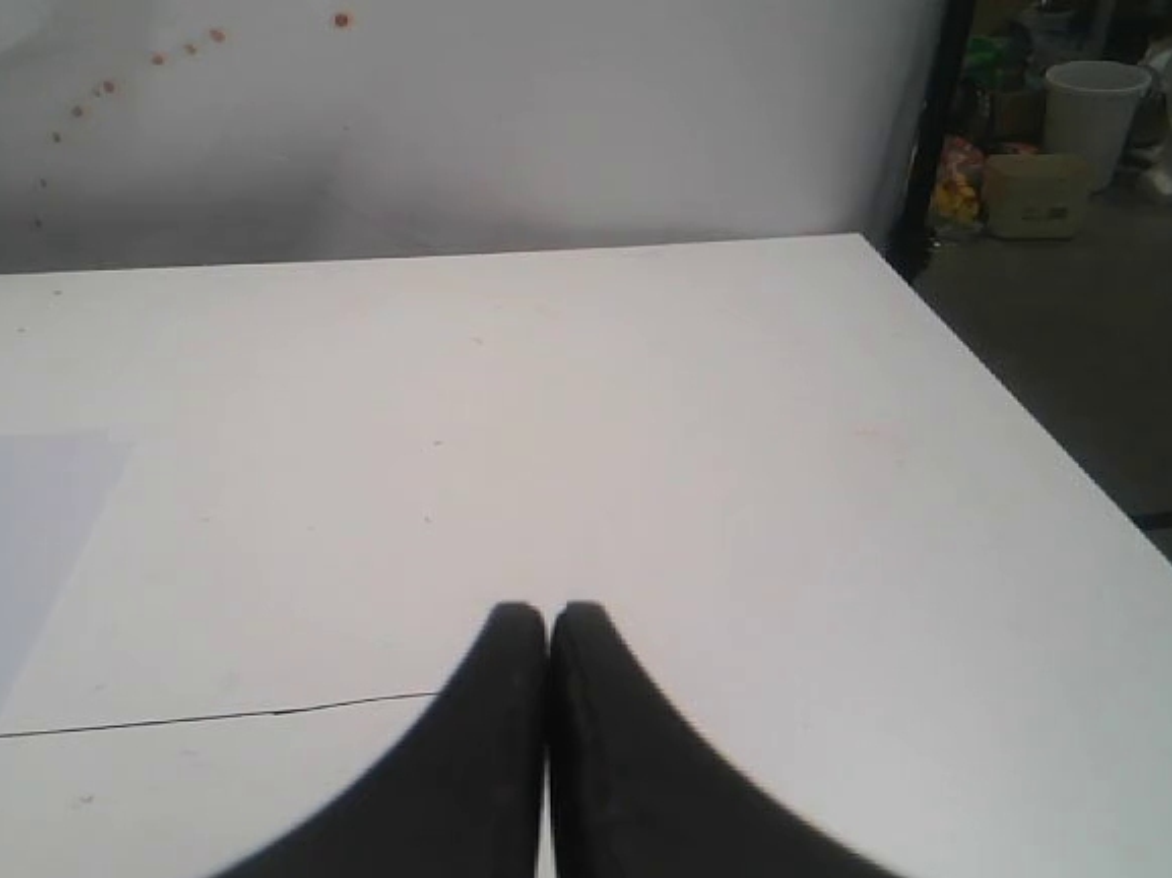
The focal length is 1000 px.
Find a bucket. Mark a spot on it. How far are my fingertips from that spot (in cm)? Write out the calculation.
Where the fingertips would meet: pixel (546, 728), depth ≈ 12.0 cm
Bucket: pixel (1095, 96), depth ≈ 276.4 cm
Forward = object depth - fingertip depth = 276.4 - 12.0 = 264.4 cm
Right of the fingertips ≈ 153.6 cm
Down from the fingertips ≈ -99.2 cm
Total distance = sqrt(forward^2 + right^2 + down^2) = sqrt(264.4^2 + 153.6^2 + (-99.2)^2) = 321.5 cm
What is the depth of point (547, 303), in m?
0.621
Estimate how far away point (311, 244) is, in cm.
74.2
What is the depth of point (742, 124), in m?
0.708
